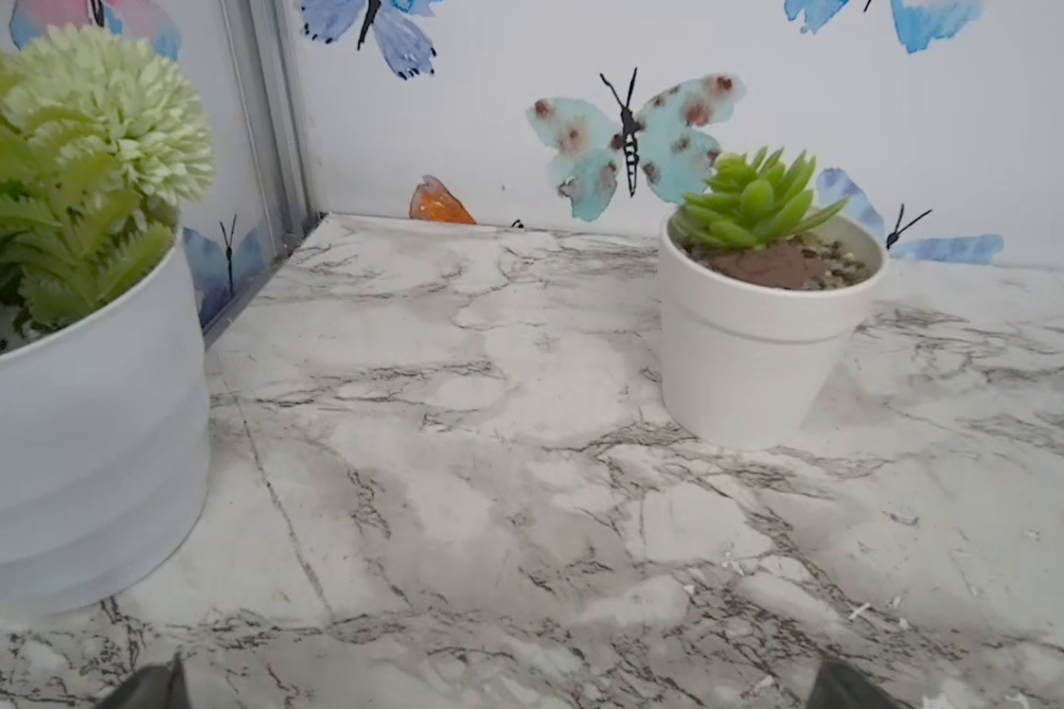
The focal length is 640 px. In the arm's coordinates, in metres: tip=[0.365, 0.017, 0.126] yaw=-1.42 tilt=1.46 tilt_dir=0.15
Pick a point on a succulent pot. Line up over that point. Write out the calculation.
Succulent pot: pixel (754, 343)
Where the gripper would land: below the image
Gap right in the image ≈ 0.109 m
Gap up in the image ≈ 0.159 m
Image right, in the arm's axes = (cos(yaw), sin(yaw)) = (cos(-1.42), sin(-1.42)) = (0.150, -0.989)
Image up, in the arm's axes = (-sin(yaw), cos(yaw)) = (0.989, 0.150)
Move = gap right · image right + gap up · image up = 0.109 · (0.150, -0.989) + 0.159 · (0.989, 0.150) = (0.174, -0.084) m
Target = tip + move = (0.365, 0.017) + (0.174, -0.084) = (0.539, -0.067) m
Length of the move = √(0.174² + (-0.084)²) = 0.193 m
Already lined up (within 0.02 m)? 0.193 ≥ 0.02, so no
